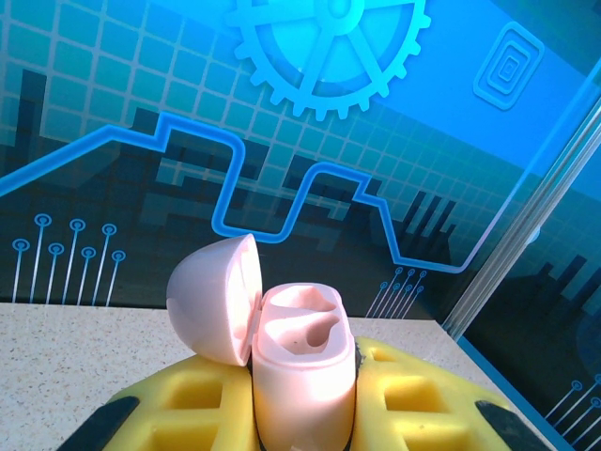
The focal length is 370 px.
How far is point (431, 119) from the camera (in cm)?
59.5
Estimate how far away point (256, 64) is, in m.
0.452
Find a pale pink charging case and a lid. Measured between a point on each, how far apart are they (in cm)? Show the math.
Pale pink charging case: pixel (295, 329), depth ≈ 7.6 cm
Lid: pixel (216, 286), depth ≈ 6.4 cm
Offset across the image ≈ 1.7 cm
Depth offset = 7.6 - 6.4 = 1.2 cm
Straight-line distance = sqrt(offset across the image^2 + depth offset^2) = sqrt(1.7^2 + 1.2^2) = 2.1 cm
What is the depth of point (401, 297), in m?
0.800
